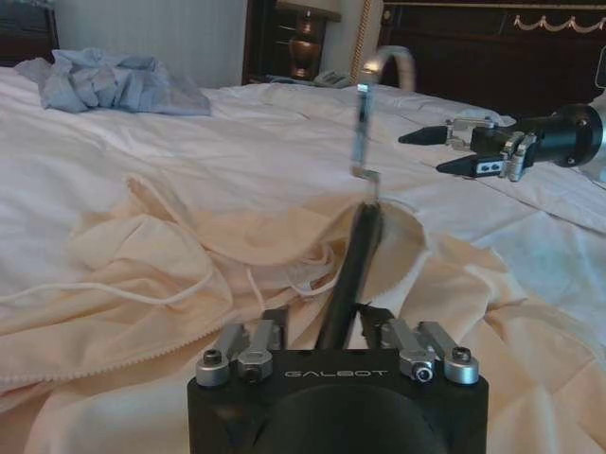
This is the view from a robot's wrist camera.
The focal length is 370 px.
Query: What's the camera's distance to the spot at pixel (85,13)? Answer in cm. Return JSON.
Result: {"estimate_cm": 277.6}
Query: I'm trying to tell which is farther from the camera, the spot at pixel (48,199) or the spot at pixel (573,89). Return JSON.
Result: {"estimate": "spot at pixel (573,89)"}
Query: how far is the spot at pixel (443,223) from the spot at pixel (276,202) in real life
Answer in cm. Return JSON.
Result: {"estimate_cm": 25.7}
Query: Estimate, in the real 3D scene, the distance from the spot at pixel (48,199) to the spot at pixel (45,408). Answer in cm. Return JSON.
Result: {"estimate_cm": 31.1}
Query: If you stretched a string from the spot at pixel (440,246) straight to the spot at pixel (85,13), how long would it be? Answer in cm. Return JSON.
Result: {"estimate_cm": 338.4}
